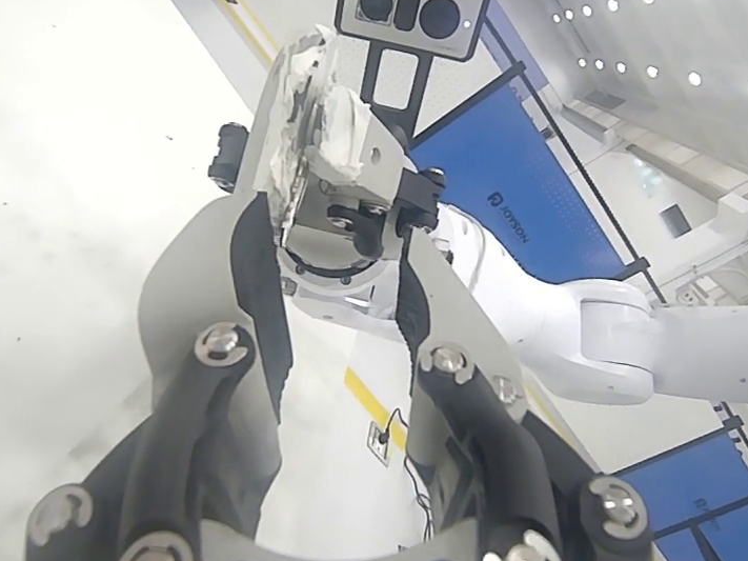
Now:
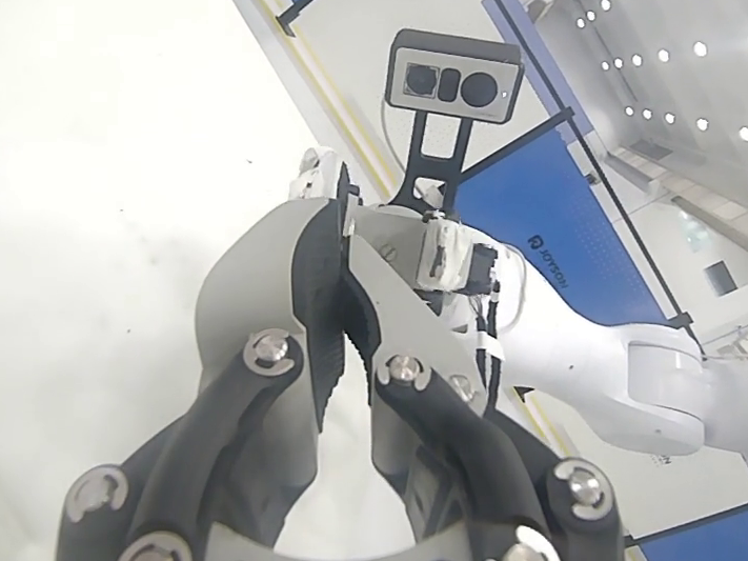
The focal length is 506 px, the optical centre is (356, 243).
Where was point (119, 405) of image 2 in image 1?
[10, 423]
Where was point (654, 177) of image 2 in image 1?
[609, 126]
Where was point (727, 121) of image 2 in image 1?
[676, 67]
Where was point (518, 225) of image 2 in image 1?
[478, 183]
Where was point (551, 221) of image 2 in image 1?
[510, 176]
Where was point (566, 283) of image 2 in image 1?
[526, 238]
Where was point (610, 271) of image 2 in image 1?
[569, 222]
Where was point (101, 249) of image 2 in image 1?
out of view
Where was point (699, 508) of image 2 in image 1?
[664, 442]
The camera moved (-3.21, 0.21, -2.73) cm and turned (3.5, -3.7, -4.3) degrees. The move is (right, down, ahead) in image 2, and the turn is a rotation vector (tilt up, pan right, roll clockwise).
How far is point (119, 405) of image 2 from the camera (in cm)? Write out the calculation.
In image 1: (10, 423)
Lens distortion: too large to triangulate
Estimated depth ≈ 28.0 cm
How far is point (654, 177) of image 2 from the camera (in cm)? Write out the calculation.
In image 1: (609, 126)
Lens distortion: small
Without the rotation = (609, 126) rotated by (-3.5, 3.7, 4.3) degrees = (655, 175)
Shift in y = 175 − 177 = -2 px, too small to triangulate
Estimated depth ≈ 660.3 cm
